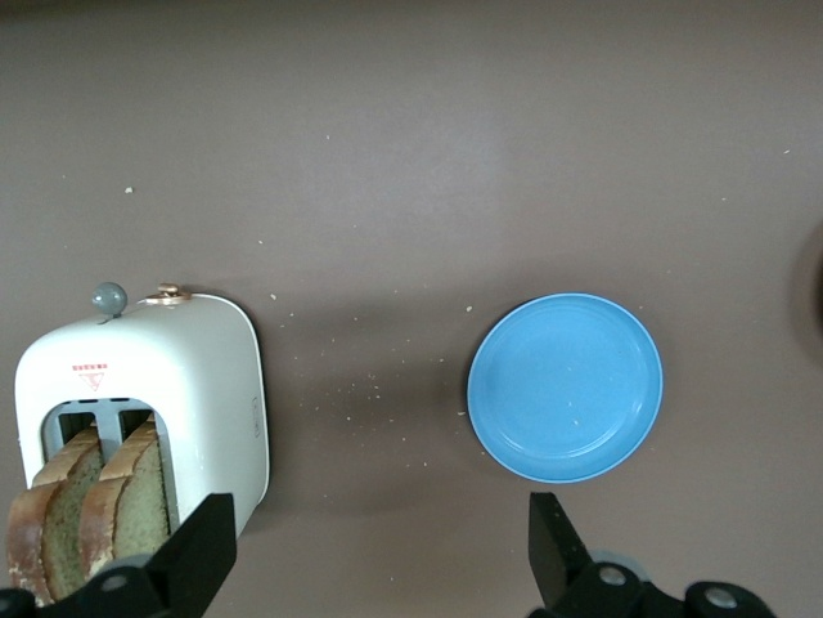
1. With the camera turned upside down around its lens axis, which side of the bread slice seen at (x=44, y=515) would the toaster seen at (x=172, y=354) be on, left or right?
Left.
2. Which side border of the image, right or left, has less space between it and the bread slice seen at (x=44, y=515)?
Left.
